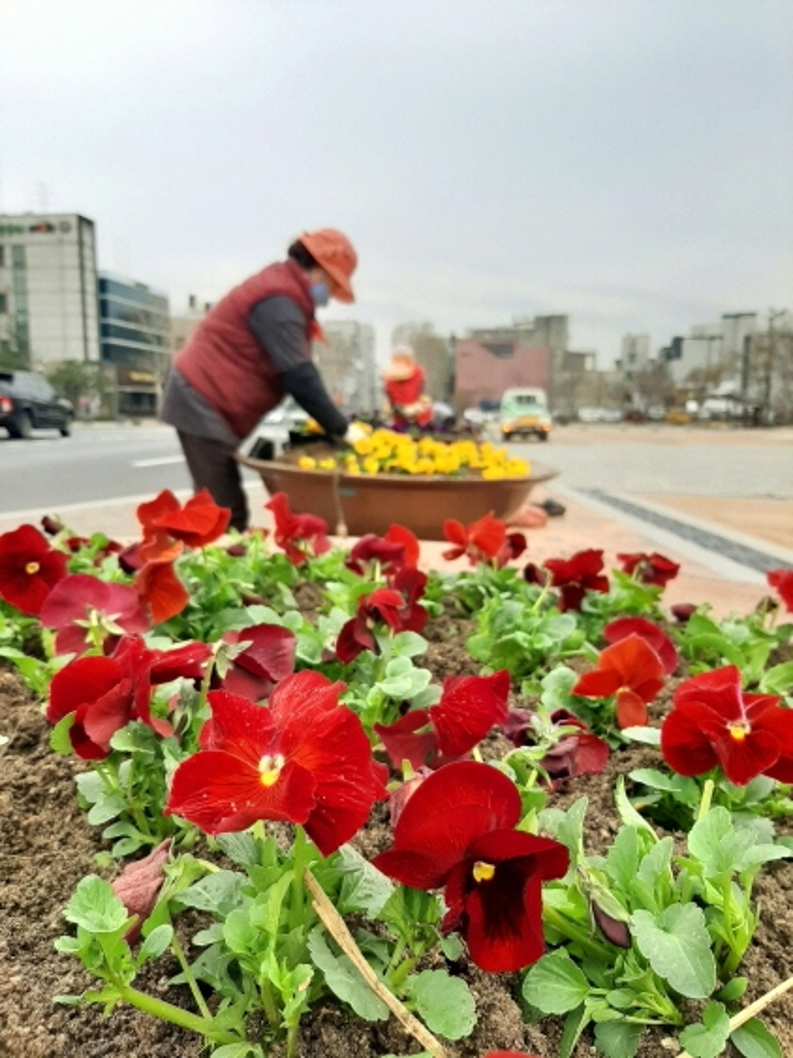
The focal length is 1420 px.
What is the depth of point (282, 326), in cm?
488.1
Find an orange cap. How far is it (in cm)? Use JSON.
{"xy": [333, 258], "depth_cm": 494.8}
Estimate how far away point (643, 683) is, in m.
2.85
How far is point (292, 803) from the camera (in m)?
2.31
